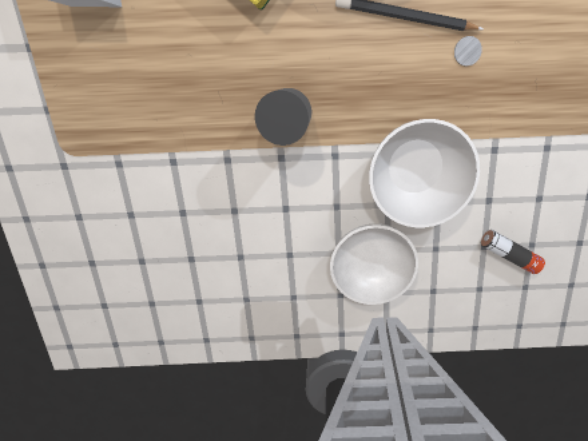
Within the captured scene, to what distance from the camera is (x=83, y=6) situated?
35.5 centimetres

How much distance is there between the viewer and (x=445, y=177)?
0.37 meters

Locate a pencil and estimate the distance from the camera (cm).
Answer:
[404, 14], 32.6 cm

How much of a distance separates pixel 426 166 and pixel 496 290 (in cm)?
17.6

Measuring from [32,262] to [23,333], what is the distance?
4.627ft

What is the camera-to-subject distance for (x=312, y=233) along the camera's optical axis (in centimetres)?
41.7

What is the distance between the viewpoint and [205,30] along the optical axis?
356 millimetres

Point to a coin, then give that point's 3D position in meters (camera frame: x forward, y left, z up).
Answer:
(468, 51), at (0.337, -0.161, 0.156)

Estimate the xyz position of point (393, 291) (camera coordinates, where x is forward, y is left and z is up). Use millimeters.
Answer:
(407, -109, -78)

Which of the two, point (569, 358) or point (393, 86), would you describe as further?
point (569, 358)

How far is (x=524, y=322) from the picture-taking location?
43.4 centimetres

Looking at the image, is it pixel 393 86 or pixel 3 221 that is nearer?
pixel 393 86

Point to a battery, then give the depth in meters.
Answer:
(512, 251), 0.382 meters

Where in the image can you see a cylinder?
[283,116]

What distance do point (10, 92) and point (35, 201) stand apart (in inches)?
4.15

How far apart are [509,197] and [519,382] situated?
4.973 feet

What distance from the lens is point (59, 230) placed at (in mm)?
441

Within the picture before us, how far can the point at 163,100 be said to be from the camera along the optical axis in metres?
0.38

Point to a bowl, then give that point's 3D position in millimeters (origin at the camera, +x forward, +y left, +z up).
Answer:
[424, 173], at (378, -134, 48)

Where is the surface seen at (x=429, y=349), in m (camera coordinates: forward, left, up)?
(0.458, -0.169, -0.159)

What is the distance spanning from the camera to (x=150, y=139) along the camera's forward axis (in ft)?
1.30
